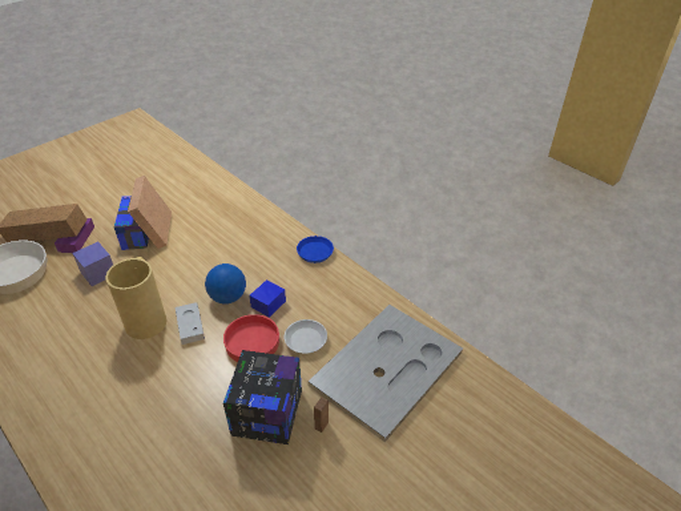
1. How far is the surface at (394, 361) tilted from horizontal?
0 deg
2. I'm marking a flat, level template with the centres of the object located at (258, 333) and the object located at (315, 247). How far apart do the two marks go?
227 mm
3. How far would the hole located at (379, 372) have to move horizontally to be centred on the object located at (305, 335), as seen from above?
130 mm
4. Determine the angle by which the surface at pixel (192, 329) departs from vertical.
87 deg
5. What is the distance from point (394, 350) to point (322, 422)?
169 mm
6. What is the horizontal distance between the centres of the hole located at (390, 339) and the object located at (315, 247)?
244 mm
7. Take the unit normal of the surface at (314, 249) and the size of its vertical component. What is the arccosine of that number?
1 deg
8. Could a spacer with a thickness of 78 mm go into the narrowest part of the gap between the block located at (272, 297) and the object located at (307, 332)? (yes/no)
No
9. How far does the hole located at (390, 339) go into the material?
8 mm
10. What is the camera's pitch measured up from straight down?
47 deg
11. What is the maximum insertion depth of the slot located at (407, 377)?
7 mm
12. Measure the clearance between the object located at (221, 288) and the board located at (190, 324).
22 mm
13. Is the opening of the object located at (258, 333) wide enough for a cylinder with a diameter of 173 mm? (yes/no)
No
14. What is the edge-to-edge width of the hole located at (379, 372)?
17 mm
